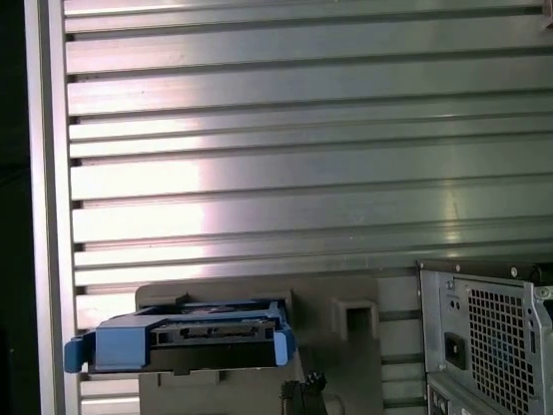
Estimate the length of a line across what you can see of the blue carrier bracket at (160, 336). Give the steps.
Actual size ≈ 11.2 cm
Edges: (69, 341), (291, 331)
Size in the image = √((291 − 69)² + (341 − 331)²) = 222 px
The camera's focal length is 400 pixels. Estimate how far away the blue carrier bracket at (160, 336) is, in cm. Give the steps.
Distance = focal length × actual size ÷ size in the image = 400 × 11.2 ÷ 222 = 20.2 cm
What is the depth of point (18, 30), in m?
1.215
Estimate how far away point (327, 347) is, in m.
0.353
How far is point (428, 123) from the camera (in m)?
0.364
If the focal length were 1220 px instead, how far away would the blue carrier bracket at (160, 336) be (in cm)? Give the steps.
Distance = focal length × actual size ÷ size in the image = 1220 × 11.2 ÷ 222 = 61.5 cm
